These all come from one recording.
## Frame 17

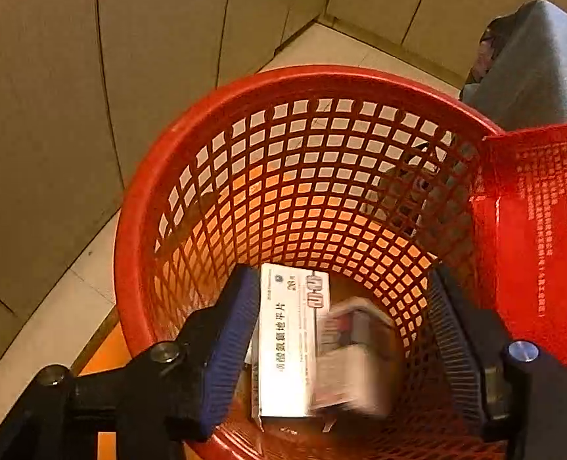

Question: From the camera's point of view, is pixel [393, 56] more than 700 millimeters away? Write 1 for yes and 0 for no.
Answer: 1

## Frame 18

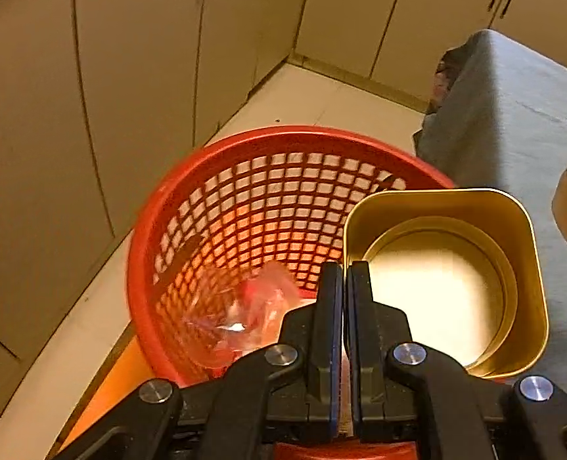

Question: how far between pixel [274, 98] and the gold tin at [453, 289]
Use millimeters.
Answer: Around 1444 millimeters.

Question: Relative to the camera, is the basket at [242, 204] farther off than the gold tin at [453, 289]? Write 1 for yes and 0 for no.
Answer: 1

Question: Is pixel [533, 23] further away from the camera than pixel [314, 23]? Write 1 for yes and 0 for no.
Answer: 0

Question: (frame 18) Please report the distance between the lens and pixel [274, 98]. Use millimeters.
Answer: Close to 1480 millimeters.

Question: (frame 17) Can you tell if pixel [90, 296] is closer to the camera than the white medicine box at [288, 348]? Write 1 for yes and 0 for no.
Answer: 0

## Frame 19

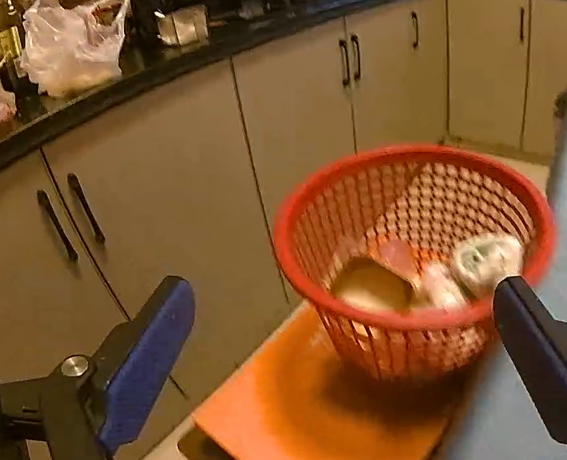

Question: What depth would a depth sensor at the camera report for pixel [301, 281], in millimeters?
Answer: Close to 248 millimeters.

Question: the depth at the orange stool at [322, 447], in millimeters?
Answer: Roughly 325 millimeters.

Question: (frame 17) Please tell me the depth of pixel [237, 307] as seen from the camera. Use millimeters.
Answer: Pixel [237, 307] sits about 102 millimeters away.

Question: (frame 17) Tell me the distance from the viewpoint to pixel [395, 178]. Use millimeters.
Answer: Approximately 228 millimeters.

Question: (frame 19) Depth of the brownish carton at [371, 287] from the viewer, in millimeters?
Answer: It's roughly 306 millimeters from the lens.

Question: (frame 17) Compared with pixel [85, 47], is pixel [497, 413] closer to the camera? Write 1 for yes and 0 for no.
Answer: 1

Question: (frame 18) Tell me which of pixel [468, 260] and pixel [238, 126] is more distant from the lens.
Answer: I think pixel [238, 126].

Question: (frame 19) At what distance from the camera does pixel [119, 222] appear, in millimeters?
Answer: 635 millimeters.

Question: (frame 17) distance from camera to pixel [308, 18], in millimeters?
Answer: 1383 millimeters.

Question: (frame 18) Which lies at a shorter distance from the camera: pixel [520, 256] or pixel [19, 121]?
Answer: That's pixel [520, 256].

